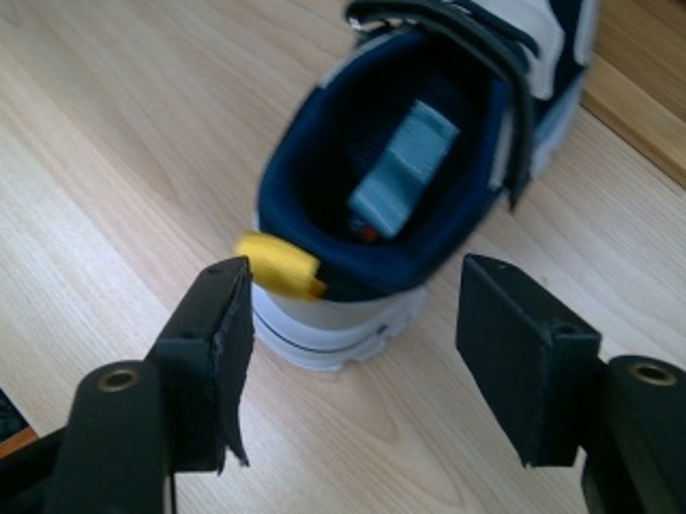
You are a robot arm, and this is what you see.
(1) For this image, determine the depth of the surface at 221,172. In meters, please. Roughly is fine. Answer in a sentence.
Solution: It's roughly 0.23 metres from the lens.
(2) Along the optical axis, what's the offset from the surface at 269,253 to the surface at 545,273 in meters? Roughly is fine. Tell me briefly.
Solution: Roughly 0.12 metres farther from the camera.
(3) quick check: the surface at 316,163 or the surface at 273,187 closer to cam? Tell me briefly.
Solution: The surface at 273,187, it seems.
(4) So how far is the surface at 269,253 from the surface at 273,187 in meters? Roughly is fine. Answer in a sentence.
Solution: It's about 0.03 metres.
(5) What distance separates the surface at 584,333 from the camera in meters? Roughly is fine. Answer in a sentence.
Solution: The depth is 0.07 metres.
